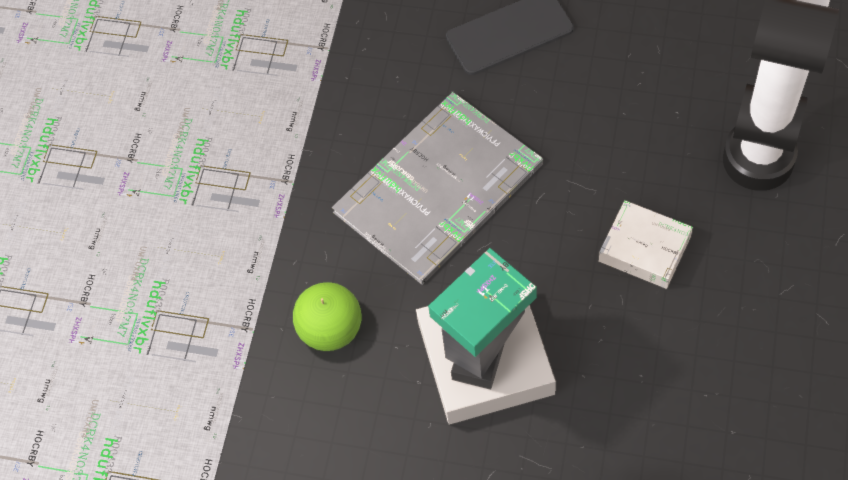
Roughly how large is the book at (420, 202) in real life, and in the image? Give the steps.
Physical size ≈ 21.2 cm
Edges: (376, 247), (497, 126)
Size in the image = √((497 − 376)² + (247 − 126)²) = 171 px
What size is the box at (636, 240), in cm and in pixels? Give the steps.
Physical size ≈ 8.4 cm
Edges: (610, 230), (680, 258)
Size in the image = √((680 − 610)² + (258 − 230)²) = 75 px
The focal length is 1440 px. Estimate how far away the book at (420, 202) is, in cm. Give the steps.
Depth = focal length × physical size / size in the image = 1440 × 21.2 / 171 = 178.5 cm
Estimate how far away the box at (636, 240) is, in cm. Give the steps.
Depth = focal length × physical size / size in the image = 1440 × 8.4 / 75 = 161.3 cm
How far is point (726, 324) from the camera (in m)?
1.606
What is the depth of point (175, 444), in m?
2.312
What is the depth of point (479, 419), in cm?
157.4
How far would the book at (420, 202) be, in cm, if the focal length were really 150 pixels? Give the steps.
Depth = focal length × physical size / size in the image = 150 × 21.2 / 171 = 18.6 cm
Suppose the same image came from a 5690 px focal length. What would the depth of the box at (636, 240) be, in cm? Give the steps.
Depth = focal length × physical size / size in the image = 5690 × 8.4 / 75 = 637.3 cm
